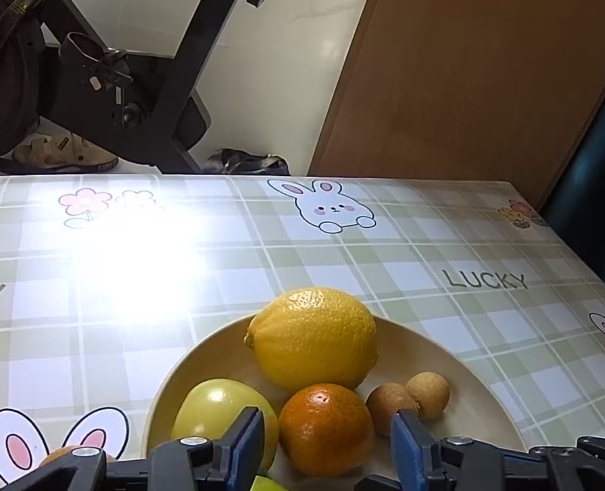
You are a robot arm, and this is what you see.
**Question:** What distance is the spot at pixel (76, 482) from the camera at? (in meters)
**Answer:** I'd say 0.075 meters.

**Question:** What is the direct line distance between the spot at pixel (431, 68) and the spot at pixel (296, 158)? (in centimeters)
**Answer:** approx 76.0 centimeters

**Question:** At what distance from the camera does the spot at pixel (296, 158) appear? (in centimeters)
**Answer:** Estimated at 127.4 centimeters.

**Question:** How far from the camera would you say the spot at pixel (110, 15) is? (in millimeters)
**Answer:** It's about 1090 millimeters away.

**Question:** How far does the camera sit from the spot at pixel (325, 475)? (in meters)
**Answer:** Approximately 0.198 meters.

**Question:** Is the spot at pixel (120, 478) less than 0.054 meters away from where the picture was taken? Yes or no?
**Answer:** No.

